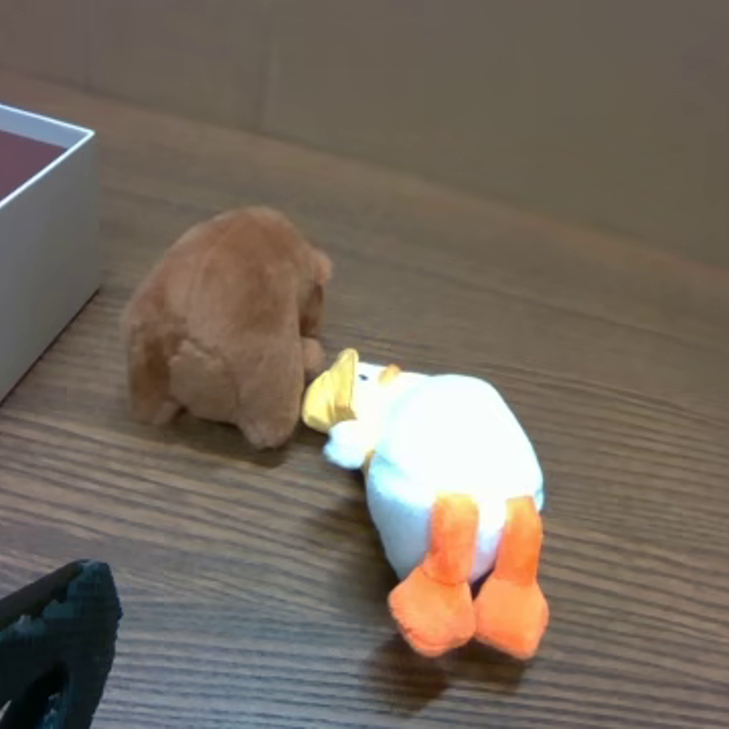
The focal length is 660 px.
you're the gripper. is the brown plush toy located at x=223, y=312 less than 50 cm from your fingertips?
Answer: Yes.
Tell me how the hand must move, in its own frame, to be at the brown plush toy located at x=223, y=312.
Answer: 8.4 cm left; 2.6 cm down; 19.0 cm forward.
